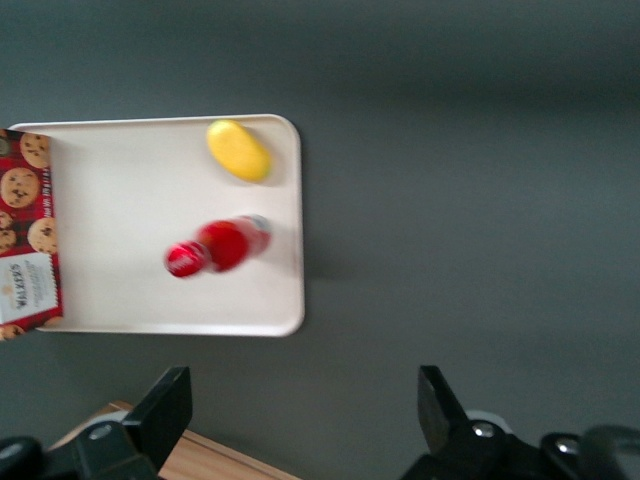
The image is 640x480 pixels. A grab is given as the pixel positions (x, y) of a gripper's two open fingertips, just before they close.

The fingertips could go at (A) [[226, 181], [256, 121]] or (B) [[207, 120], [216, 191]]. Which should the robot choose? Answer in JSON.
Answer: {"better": "A", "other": "slips"}

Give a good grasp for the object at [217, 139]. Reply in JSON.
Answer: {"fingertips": [[223, 174], [263, 133]]}

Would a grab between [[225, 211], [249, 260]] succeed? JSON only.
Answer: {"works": false, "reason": "misses"}

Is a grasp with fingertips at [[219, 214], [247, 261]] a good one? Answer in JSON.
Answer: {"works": false, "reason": "misses"}

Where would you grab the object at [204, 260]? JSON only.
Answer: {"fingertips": [[197, 222], [220, 281]]}

